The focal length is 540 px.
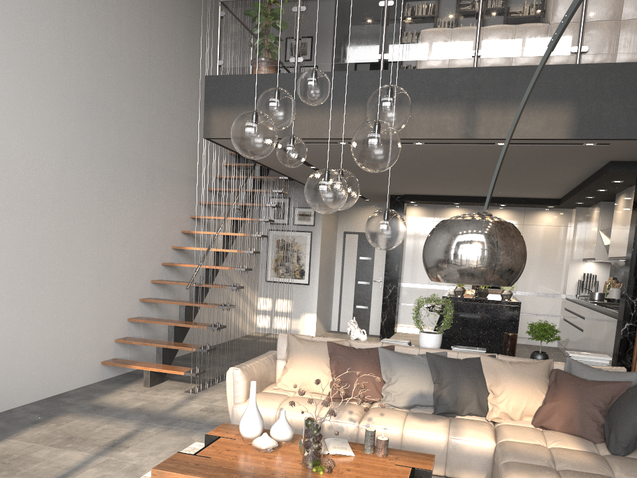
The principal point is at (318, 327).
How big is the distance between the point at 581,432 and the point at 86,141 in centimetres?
526

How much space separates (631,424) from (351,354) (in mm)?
2073

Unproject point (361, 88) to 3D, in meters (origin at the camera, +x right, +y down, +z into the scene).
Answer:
(0.39, -2.20, 5.01)

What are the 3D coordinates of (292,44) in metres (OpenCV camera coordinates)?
(-0.25, -2.71, 5.21)

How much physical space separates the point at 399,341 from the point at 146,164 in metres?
3.83

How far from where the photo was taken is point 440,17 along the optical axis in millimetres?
4828

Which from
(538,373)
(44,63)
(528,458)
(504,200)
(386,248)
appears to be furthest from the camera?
(504,200)

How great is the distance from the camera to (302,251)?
10100mm

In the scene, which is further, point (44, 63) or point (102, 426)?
point (44, 63)

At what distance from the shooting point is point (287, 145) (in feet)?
10.5

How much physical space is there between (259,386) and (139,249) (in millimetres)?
2979

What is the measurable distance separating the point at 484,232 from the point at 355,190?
5.50 feet

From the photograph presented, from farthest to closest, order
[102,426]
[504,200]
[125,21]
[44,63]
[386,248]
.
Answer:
[504,200] > [125,21] > [44,63] > [102,426] > [386,248]

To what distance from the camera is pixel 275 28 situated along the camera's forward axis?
5241 millimetres

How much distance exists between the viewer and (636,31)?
444 centimetres

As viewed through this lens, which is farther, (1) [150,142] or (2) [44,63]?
(1) [150,142]

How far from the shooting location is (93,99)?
5604 millimetres

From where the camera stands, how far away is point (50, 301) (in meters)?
5.29

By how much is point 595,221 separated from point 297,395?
5847 millimetres

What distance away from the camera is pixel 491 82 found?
4.70 m

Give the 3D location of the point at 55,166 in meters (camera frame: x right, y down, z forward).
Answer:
(-2.51, -1.54, 5.19)

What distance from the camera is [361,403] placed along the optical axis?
313 cm

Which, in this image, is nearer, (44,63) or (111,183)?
(44,63)
